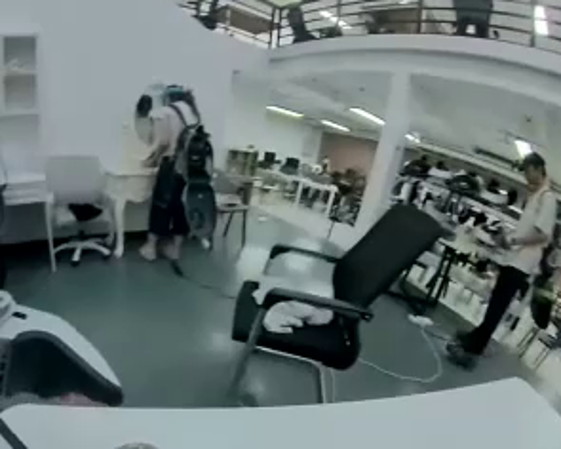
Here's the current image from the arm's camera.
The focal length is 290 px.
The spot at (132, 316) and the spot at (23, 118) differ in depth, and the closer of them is the spot at (132, 316).
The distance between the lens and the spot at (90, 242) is 220 cm.
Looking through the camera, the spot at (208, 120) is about 316 cm away.
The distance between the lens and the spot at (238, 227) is 375 cm.
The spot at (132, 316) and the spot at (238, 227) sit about 228 cm from each other.
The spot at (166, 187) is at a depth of 232 cm.
